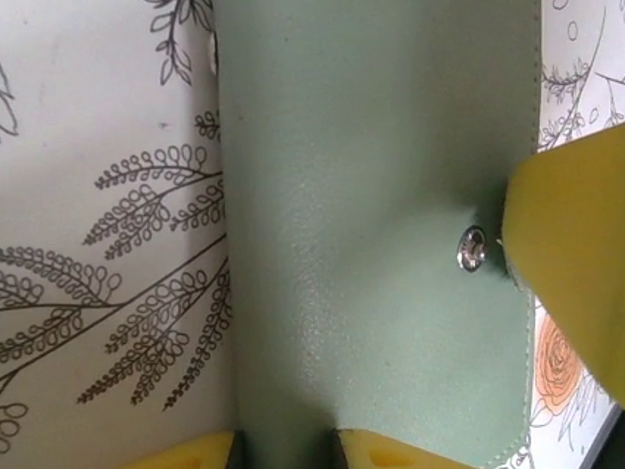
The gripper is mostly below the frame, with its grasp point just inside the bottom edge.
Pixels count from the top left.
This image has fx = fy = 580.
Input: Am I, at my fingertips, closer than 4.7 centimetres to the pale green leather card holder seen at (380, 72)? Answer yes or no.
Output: No.
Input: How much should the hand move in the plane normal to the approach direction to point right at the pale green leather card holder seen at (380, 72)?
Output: 1.4 centimetres right, 5.7 centimetres up.
